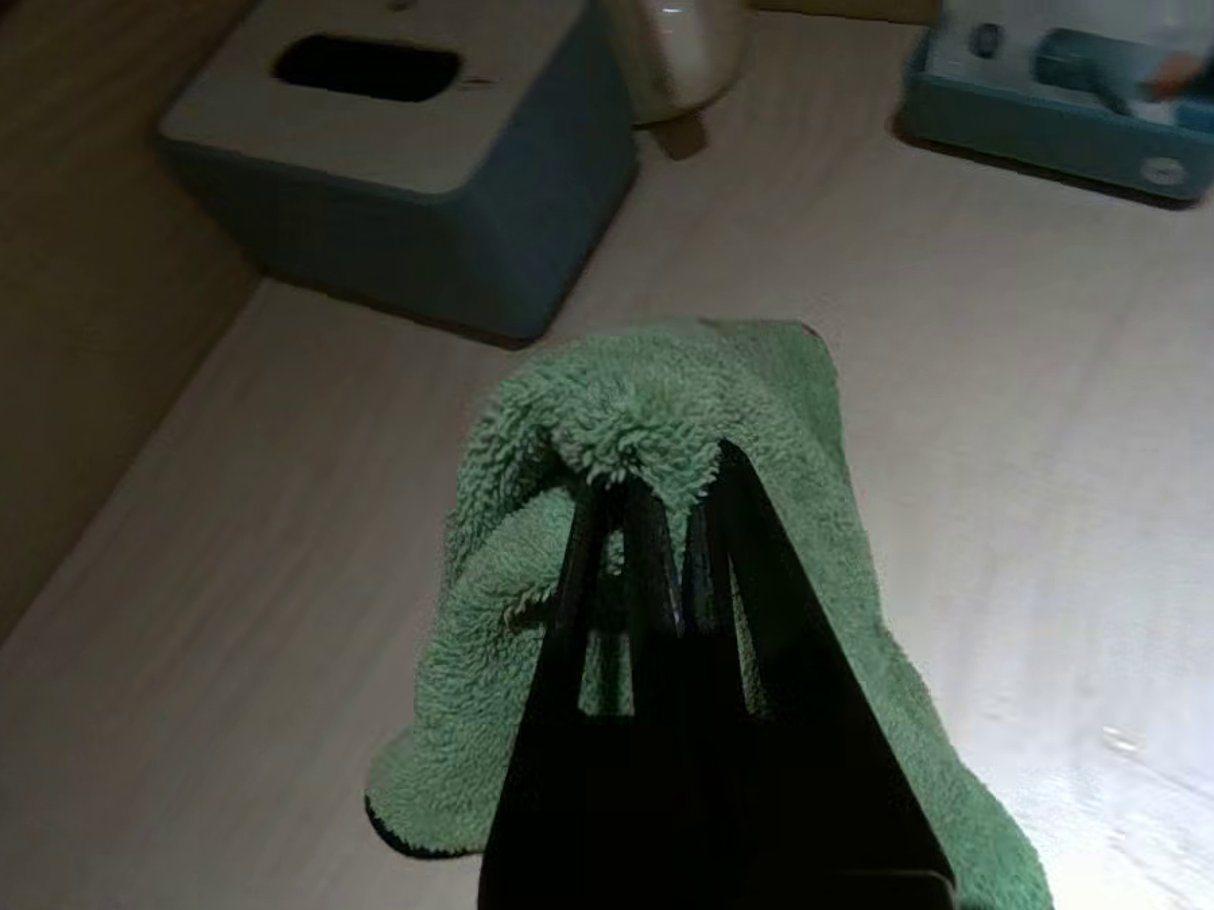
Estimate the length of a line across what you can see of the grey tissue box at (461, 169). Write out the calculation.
Actual span ≈ 19.8 cm
Endpoints: (171, 169), (636, 169)
Span in pixels = 636 - 171 = 465 px
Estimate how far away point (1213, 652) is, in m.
0.260
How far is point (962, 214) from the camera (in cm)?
34.8
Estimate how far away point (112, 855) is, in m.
0.321
